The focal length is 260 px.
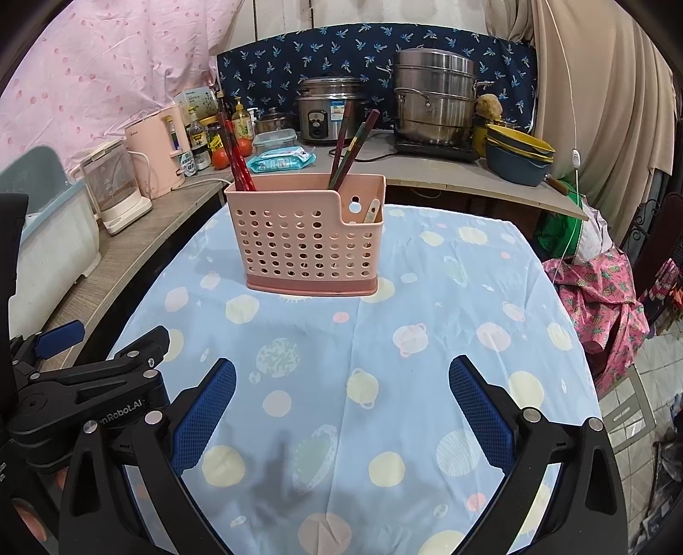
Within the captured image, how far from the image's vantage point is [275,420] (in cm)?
23.4

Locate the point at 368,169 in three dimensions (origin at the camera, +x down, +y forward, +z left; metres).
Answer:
(-0.313, 0.654, -0.068)

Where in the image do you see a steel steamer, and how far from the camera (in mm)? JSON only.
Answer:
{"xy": [435, 96], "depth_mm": 590}

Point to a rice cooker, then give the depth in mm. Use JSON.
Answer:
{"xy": [328, 109], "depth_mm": 743}

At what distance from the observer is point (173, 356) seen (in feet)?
0.921

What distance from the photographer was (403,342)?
29.5cm

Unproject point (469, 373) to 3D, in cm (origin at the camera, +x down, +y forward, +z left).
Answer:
(3.1, 8.4, -4.6)

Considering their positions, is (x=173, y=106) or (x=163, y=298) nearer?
(x=163, y=298)

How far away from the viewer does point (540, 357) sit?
26.3cm

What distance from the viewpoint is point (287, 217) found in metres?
0.282

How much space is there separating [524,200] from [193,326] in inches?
30.90

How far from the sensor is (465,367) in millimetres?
88

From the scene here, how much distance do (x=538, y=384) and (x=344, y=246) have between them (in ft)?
0.960

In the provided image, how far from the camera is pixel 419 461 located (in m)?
0.199

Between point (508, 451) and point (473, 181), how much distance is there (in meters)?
0.720

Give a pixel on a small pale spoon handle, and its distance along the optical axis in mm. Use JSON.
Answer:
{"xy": [372, 211], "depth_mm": 331}

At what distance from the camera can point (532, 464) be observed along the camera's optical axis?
41 mm

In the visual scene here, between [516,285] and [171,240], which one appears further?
[171,240]

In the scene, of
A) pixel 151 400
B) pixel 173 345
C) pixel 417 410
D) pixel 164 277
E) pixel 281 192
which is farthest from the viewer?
pixel 164 277

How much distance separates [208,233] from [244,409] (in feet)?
1.214
